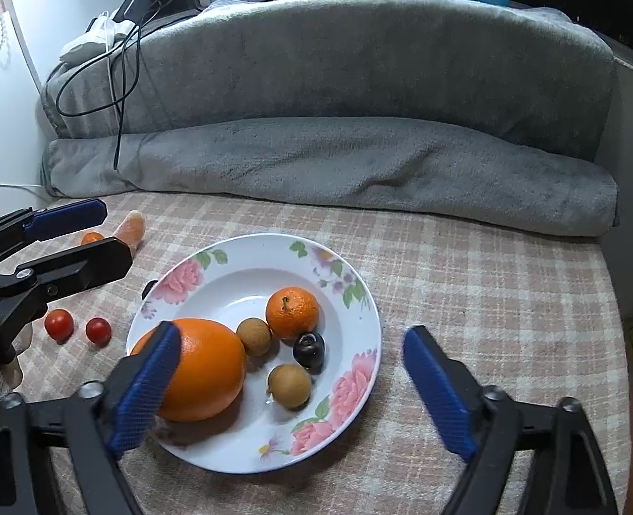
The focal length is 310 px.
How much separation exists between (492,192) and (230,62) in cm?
29.0

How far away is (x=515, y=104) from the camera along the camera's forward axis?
22.5cm

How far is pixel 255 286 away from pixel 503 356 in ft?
0.659

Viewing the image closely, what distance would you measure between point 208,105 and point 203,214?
0.429 ft

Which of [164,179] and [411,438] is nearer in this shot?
[411,438]

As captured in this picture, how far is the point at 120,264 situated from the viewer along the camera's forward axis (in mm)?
112

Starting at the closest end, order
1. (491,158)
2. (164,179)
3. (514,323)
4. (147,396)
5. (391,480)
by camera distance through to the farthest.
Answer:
(147,396) < (391,480) < (514,323) < (491,158) < (164,179)

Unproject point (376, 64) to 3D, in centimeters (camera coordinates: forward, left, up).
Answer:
(24.3, -5.9, 17.5)

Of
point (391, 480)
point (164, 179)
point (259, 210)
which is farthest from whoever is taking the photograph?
point (164, 179)

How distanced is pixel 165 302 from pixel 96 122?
0.371m

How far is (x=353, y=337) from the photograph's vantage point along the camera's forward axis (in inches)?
7.63

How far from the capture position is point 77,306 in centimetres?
25.6

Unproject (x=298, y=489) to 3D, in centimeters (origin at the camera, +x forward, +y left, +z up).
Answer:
(15.0, 0.7, -14.1)

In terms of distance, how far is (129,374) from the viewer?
7.2 centimetres

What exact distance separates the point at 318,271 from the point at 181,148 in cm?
22.9

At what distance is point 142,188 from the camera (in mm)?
371

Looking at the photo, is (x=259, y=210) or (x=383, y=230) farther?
(x=259, y=210)

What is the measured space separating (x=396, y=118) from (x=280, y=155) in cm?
12.3

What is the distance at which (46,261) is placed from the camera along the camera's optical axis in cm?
8.8

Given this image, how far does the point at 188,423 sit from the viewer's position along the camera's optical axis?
163 mm

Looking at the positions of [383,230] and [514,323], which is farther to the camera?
[383,230]

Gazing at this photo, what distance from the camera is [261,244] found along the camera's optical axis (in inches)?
9.72

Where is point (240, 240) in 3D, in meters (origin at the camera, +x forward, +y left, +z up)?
(0.249, 0.062, 0.014)
